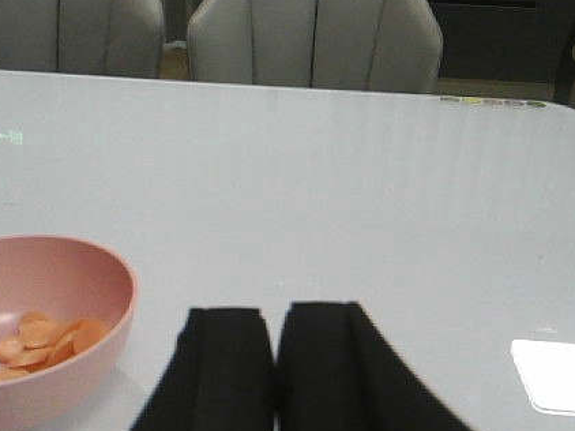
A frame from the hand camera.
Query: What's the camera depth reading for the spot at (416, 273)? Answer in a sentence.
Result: The image puts the spot at (416, 273) at a depth of 50.6 centimetres.
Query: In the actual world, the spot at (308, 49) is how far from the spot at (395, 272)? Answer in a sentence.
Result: A string stretched from the spot at (308, 49) to the spot at (395, 272) would measure 88.9 centimetres.
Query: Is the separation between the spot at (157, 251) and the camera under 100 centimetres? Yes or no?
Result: Yes
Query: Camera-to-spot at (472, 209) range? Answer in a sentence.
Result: Seen from the camera, the spot at (472, 209) lies at a depth of 60.7 centimetres.
